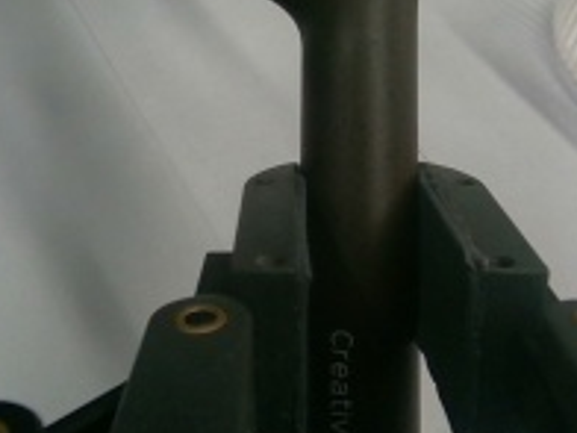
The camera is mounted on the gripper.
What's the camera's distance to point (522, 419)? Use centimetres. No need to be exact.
7 centimetres
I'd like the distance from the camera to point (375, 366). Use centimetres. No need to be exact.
9 centimetres
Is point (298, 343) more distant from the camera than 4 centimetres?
yes
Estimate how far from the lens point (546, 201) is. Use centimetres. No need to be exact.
26 centimetres
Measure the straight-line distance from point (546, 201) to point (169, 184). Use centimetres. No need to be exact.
15 centimetres
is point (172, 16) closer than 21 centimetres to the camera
no
